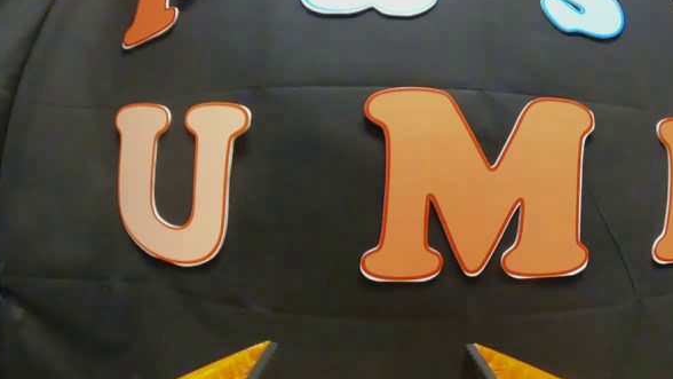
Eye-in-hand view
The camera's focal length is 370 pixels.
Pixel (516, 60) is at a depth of 499 millimetres.
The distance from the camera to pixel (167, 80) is 566 millimetres.
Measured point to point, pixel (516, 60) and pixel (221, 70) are 483 millimetres apart.
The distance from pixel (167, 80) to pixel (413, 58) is 416 millimetres.
